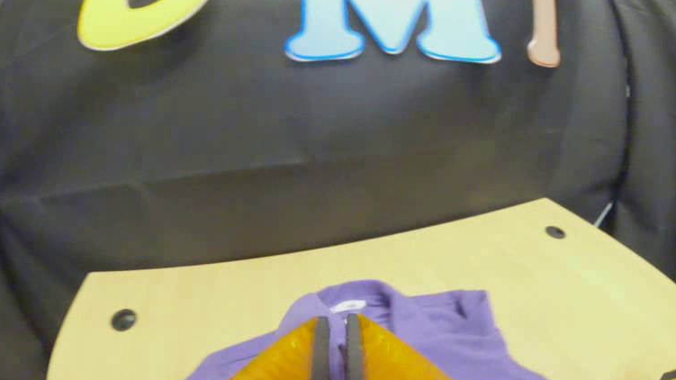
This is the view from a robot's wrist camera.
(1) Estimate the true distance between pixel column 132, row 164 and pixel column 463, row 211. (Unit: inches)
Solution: 27.6 in
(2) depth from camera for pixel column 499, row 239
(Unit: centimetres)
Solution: 52.3 cm
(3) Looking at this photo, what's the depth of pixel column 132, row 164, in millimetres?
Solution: 422 mm
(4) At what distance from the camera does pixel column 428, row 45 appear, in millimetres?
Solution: 443 mm
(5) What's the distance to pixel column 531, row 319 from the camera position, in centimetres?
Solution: 31.8 cm
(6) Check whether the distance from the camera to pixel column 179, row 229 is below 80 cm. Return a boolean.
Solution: true
